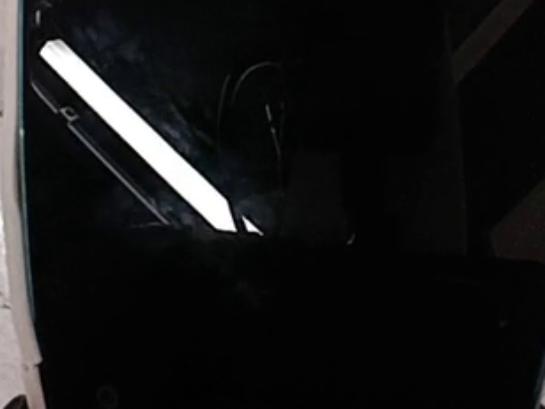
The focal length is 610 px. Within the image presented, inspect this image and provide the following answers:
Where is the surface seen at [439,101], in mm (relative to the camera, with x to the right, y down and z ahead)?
(23, -14, 82)

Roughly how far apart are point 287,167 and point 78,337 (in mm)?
41

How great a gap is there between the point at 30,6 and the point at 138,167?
1.09 inches

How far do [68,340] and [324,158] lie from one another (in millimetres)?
48

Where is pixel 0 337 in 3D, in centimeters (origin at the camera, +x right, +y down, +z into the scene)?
(-4.6, 2.4, 9.6)

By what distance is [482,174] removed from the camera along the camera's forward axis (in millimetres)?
84

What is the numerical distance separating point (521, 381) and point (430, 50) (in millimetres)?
55

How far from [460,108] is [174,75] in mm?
40

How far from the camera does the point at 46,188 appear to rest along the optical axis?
0.276 feet

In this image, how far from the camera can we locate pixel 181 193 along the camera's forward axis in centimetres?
8.4

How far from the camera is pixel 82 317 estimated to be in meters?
0.089

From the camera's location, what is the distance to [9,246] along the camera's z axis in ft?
0.300

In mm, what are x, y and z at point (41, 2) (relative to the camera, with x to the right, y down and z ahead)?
(-33, -28, 78)

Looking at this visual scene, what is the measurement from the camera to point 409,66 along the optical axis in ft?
0.265

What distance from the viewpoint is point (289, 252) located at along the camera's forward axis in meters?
0.086

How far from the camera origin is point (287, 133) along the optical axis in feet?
0.271

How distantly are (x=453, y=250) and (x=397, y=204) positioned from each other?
0.037 ft

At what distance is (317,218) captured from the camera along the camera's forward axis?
0.085 m
